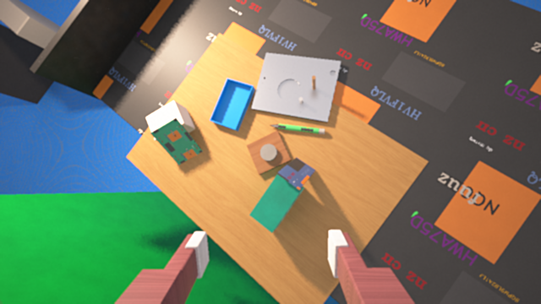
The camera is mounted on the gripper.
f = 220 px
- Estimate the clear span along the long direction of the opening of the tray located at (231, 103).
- Approximately 10.3 centimeters.
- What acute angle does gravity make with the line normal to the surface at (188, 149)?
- Approximately 40 degrees.
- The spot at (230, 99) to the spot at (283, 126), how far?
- Approximately 14.8 centimeters.
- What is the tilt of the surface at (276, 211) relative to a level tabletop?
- Approximately 0 degrees.
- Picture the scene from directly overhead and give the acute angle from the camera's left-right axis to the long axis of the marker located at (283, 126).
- Approximately 10 degrees.
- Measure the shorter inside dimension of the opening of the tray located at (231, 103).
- Approximately 6.4 centimeters.
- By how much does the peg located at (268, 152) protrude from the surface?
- Approximately 0.9 centimeters.
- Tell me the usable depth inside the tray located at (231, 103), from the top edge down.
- Approximately 1.6 centimeters.
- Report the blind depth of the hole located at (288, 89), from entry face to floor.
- Approximately 0.4 centimeters.
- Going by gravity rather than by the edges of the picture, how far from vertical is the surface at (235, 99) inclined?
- Approximately 90 degrees.
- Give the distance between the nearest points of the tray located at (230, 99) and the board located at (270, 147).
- Approximately 4.2 centimeters.
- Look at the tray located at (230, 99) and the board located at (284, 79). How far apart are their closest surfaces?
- Approximately 0.7 centimeters.
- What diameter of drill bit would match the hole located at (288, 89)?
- Approximately 5.1 centimeters.
